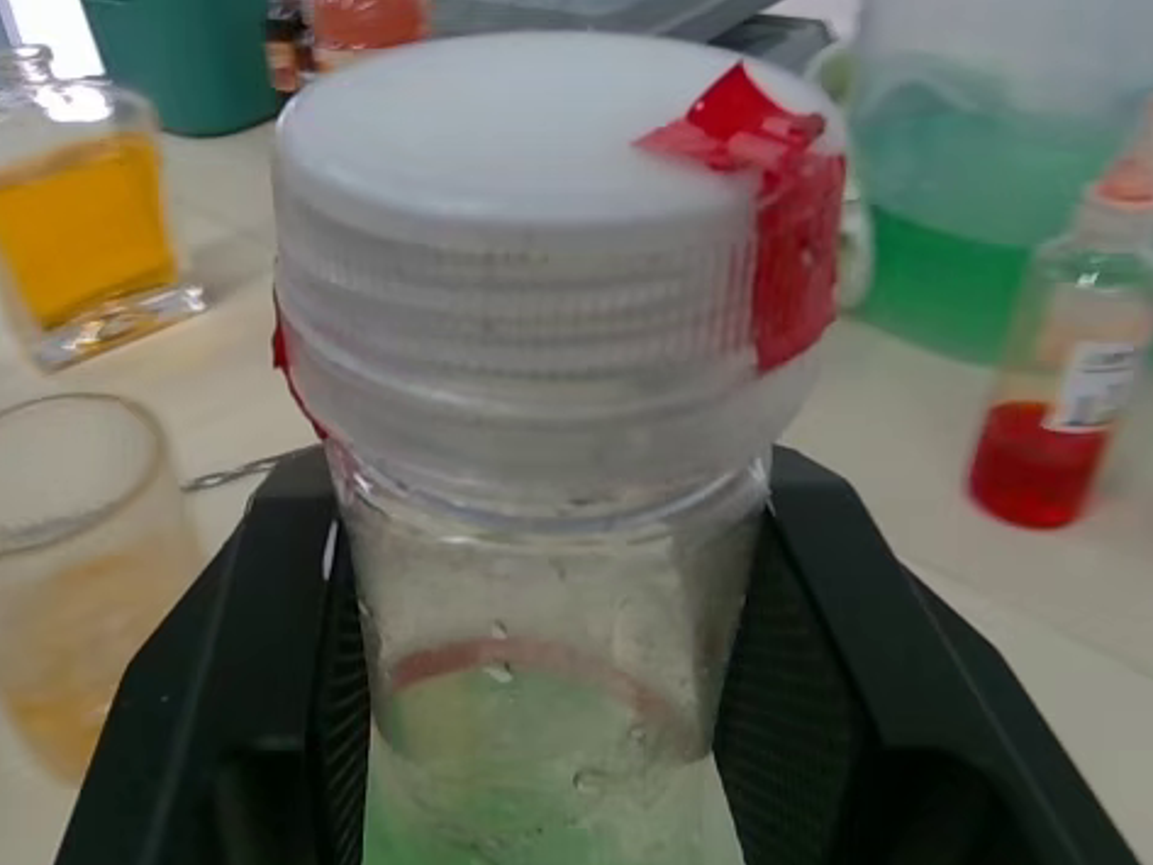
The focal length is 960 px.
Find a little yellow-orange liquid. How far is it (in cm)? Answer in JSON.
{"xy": [71, 218], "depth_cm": 43.9}
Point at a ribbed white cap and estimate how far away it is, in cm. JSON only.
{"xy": [515, 291], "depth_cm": 5.5}
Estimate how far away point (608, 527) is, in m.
0.064
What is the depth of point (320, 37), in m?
0.532
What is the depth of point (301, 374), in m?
0.066
